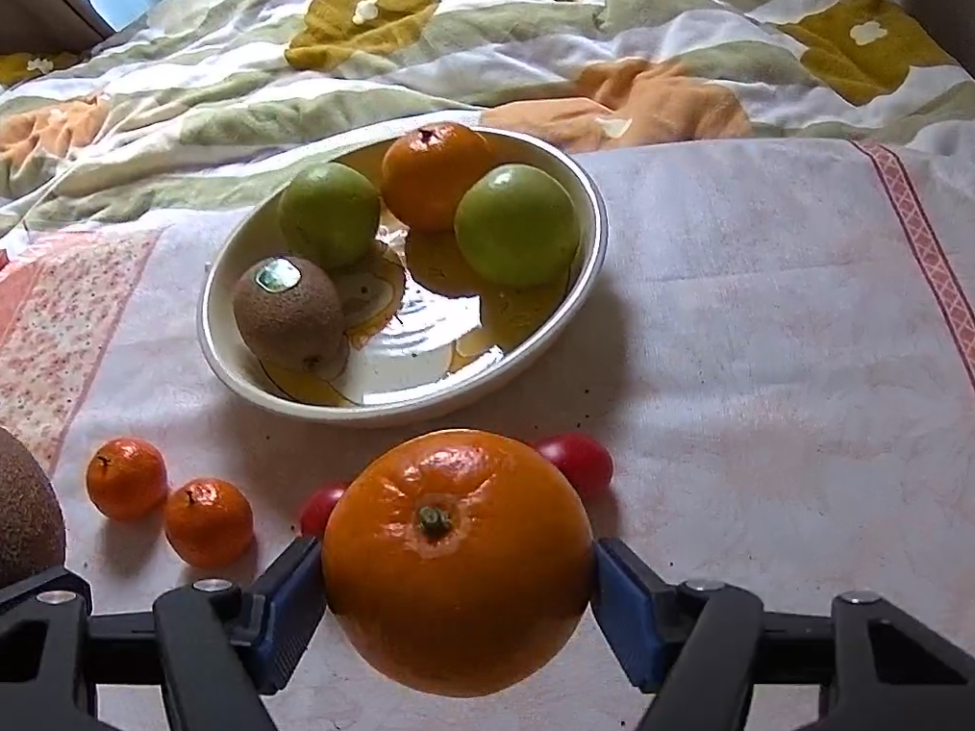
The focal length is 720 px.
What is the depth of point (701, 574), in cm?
23.8
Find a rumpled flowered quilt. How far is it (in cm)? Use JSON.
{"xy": [347, 39], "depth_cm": 95.2}
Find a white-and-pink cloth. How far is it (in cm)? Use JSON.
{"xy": [778, 366], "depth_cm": 28.3}
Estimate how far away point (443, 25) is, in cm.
84.6
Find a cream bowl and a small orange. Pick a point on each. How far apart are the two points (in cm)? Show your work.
Cream bowl: pixel (427, 336), depth ≈ 33.0 cm
Small orange: pixel (438, 173), depth ≈ 34.2 cm
Difference in the image plane ≈ 8.1 cm
Depth difference = 34.2 − 33.0 = 1.2 cm
Total distance = √(difference in the image plane² + depth difference²) = √(8.1² + 1.2²) = 8.2 cm
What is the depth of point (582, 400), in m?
0.296
